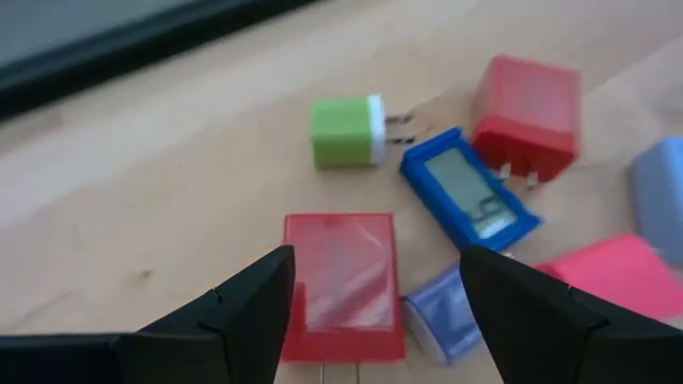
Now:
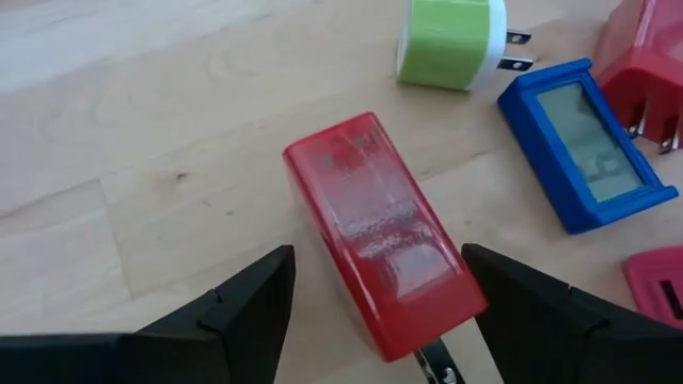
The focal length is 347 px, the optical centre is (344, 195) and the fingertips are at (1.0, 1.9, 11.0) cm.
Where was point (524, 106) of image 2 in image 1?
[416, 172]
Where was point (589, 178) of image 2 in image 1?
[476, 220]
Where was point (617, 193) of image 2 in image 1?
[500, 228]
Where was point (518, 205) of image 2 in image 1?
[427, 250]
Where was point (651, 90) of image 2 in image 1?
[506, 144]
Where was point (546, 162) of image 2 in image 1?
[441, 213]
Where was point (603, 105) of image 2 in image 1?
[476, 160]
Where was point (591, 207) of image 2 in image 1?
[481, 242]
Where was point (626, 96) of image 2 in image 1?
[490, 152]
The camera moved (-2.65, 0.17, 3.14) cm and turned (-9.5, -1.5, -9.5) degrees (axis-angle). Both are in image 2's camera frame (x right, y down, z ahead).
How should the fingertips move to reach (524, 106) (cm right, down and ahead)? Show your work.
In image 1: (416, 172)
Lens distortion: small
Corrected for the turn = (416, 172) rotated by (9.5, 1.5, 9.5) degrees = (435, 126)
Parallax in x = 435 − 524 = -89 px
Pixels from centre = 435 − 344 = 91 px
Depth = (focal length × move right − pixels from centre × move ahead) / parallax = (347 × (-2.65) − 91 × 3.14) / (-89) = (-919.55 − 285.74) / (-89) = -1205.29 / (-89) = 13.5 cm
Right of the camera = (x − centre x) × depth / focal length = (524 − 344) × 13.5 / 347 = 7.0 cm
Down from the camera = (y − centre y) × depth / focal length = (106 − 195) × 13.5 / 347 = -3.5 cm
From the fingertips = (right, down, depth) − fingertips = (7.0, -3.5, 13.5) − (1.0, 1.9, 11.0) = (6.0, -5.4, 2.5) cm
Between the fingers? no
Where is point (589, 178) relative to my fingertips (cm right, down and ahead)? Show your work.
In image 1: (476, 220)
Lens distortion: small
Corrected for the turn = (476, 220) rotated by (9.5, 1.5, 9.5) degrees = (485, 185)
Parallax in x = 485 − 589 = -104 px
Pixels from centre = 485 − 344 = 141 px
Depth = (focal length × move right − pixels from centre × move ahead) / parallax = (347 × (-2.65) − 141 × 3.14) / (-104) = (-919.55 − 442.74) / (-104) = -1362.29 / (-104) = 13.1 cm
Right of the camera ≈ 9.4 cm
Down from the camera ≈ -0.7 cm
From the fingertips = (right, down, depth) − fingertips = (9.4, -0.7, 13.1) − (1.0, 1.9, 11.0) = (8.4, -2.6, 2.1) cm
Between the fingers? no
